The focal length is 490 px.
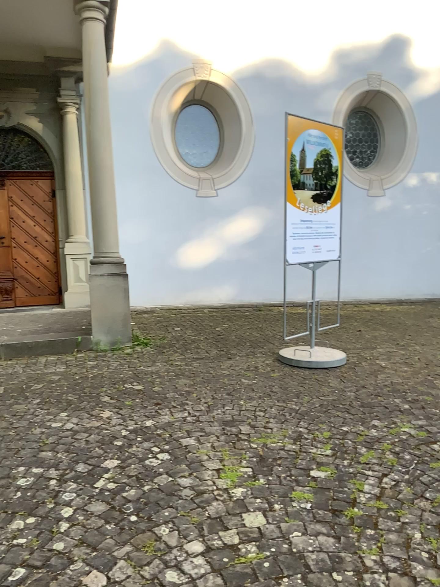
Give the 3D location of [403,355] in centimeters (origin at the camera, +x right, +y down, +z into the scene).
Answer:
(179, 67, 473)

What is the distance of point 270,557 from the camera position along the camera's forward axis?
6.18ft

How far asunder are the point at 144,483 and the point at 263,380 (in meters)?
1.79

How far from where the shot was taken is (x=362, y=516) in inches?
84.5

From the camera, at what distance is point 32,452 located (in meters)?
2.73

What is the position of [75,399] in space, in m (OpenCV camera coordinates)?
(-1.06, 0.83, 3.59)

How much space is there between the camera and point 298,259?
4648mm

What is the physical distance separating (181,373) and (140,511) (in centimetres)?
205

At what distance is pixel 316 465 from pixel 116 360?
257 cm

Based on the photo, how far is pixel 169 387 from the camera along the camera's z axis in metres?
3.84

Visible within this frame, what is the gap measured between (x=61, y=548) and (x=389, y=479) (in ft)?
5.15

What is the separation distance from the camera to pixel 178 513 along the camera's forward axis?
2156 mm

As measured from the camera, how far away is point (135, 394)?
3.68 m

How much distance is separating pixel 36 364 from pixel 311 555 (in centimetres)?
342

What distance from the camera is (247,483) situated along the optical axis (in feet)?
7.89

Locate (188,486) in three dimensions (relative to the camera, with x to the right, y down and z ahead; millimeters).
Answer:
(-152, 974, 2381)

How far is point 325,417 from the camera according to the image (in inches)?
128
